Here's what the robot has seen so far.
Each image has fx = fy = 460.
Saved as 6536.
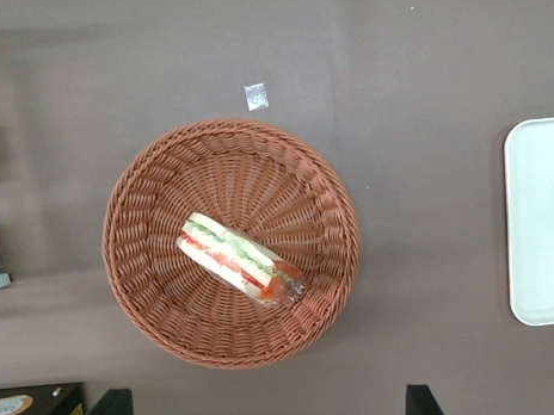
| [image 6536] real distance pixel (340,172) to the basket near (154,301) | 280 millimeters |
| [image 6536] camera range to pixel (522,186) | 568 millimeters |
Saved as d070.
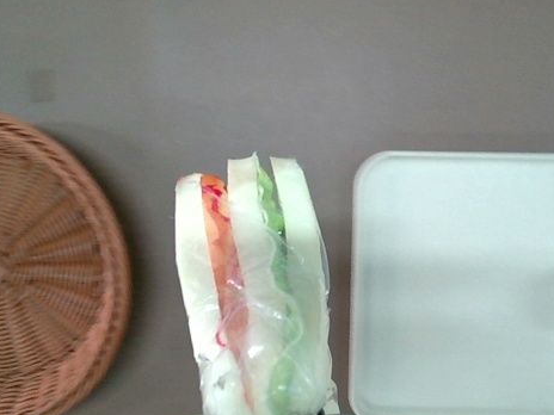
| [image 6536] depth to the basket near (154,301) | 574 millimeters |
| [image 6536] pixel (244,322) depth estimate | 587 millimeters |
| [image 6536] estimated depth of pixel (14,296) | 609 millimeters |
